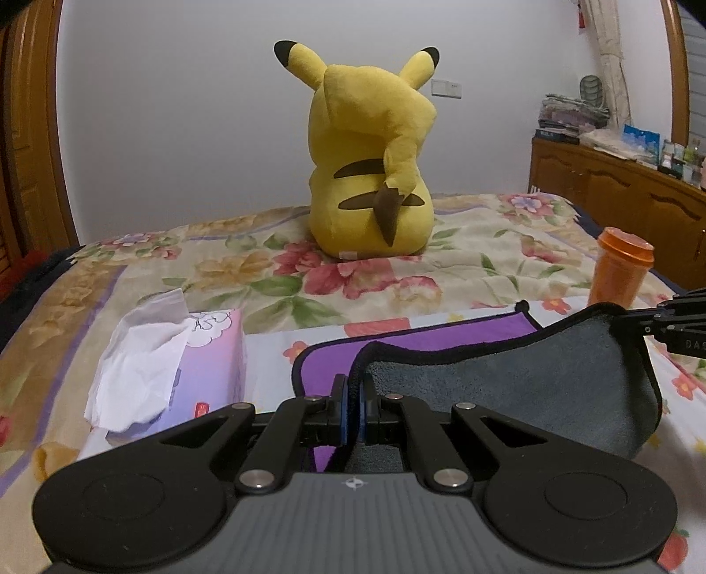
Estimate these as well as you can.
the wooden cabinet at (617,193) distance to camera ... 41.9 inches.
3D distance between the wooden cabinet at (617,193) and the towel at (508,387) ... 58.2 inches.
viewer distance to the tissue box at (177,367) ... 8.5 inches.
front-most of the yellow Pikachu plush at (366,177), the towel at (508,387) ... The towel.
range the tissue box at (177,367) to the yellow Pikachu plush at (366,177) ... 16.7 inches.
